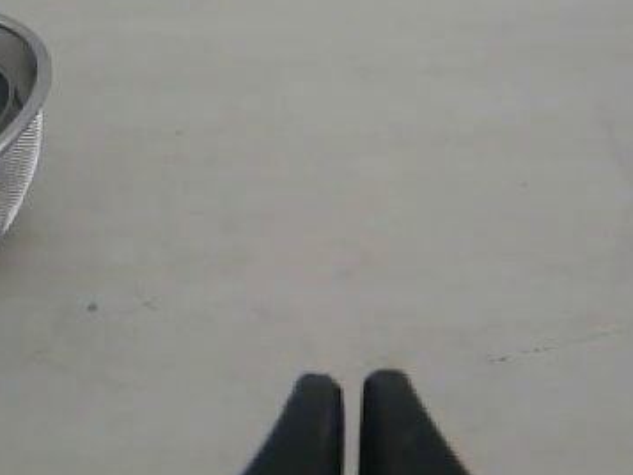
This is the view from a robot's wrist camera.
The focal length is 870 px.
**Question:** how far apart the bare pale table @ (591, 167) and pixel (328, 137)
Answer in a sentence.
**Answer:** The estimated distance from pixel (328, 137) to the bare pale table @ (591, 167) is 0.143 metres.

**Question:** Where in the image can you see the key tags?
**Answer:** This photo doesn't show any key tags.

**Question:** In this picture, how far from the camera is pixel (470, 101)? Tell me briefly.
**Answer:** The distance between the lens and pixel (470, 101) is 0.505 metres.

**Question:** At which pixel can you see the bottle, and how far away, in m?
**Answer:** I'd need a view that shows the bottle, and this one doesn't.

